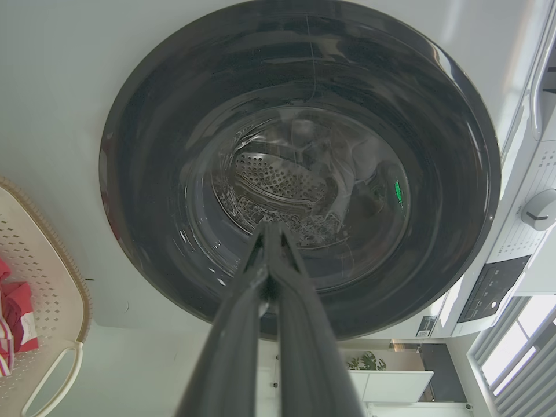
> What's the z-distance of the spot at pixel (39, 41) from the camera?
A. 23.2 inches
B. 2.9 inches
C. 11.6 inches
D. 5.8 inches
C.
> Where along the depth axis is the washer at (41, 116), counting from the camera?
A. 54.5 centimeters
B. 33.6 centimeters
B.
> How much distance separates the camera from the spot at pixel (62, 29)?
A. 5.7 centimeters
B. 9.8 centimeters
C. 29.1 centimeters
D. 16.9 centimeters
C.
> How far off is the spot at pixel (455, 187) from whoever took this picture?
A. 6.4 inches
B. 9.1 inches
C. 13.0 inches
C.
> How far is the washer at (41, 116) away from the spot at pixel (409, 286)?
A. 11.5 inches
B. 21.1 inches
B.
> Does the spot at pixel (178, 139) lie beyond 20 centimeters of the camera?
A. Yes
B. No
A.
